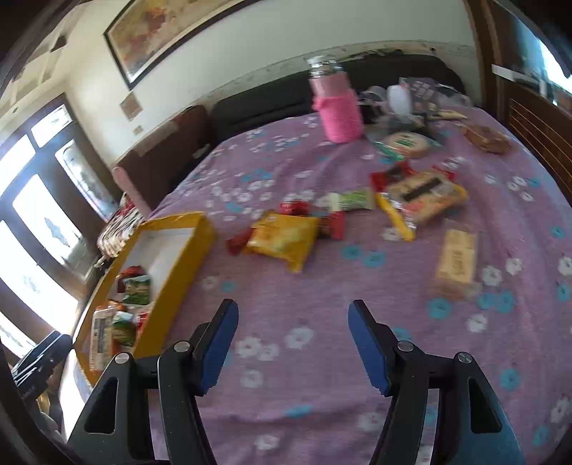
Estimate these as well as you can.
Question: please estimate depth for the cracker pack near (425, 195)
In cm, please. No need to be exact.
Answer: approx. 22 centimetres

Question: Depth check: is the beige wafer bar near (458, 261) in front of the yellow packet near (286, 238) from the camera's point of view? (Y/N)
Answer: Y

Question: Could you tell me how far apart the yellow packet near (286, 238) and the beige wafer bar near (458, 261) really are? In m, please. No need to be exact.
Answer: approx. 0.19 metres

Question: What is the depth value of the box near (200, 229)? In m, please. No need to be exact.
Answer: approx. 0.31 metres

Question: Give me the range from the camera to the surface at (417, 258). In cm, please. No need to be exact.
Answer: approx. 20 centimetres

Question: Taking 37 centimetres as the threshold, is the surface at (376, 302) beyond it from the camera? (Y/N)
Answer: N

